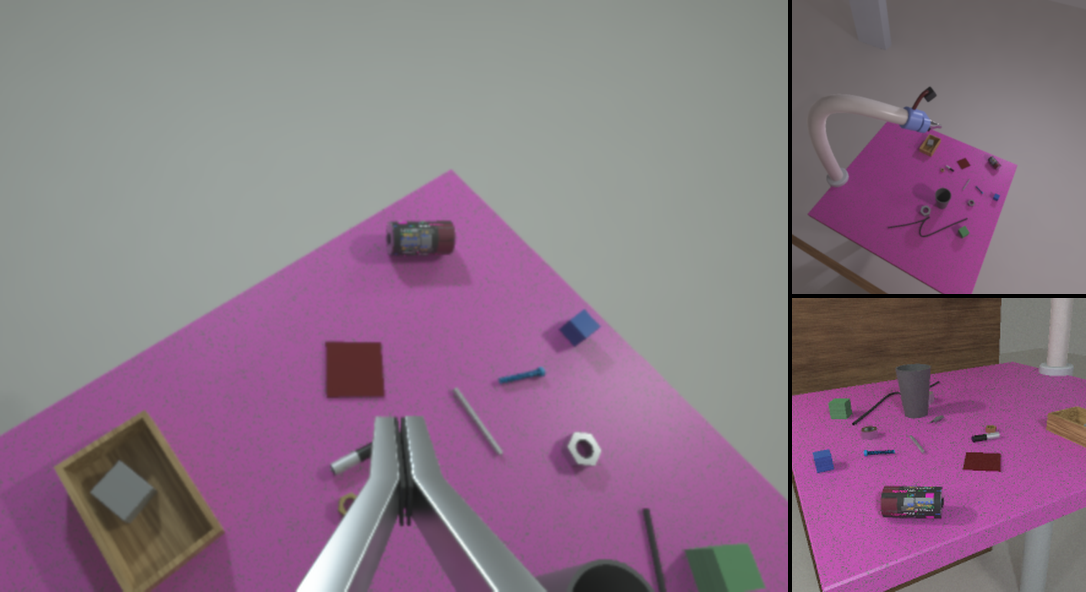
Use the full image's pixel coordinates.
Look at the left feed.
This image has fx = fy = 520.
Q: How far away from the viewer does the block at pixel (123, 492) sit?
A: 0.350 m.
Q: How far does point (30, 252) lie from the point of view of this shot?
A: 1.316 m.
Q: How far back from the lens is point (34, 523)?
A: 0.349 m.
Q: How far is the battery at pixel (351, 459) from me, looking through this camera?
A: 0.404 m.
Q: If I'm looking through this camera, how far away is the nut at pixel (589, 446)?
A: 0.452 m.
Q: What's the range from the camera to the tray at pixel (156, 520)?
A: 0.363 m.
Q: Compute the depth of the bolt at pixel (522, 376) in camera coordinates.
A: 0.471 m.
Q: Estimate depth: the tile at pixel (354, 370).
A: 0.446 m.
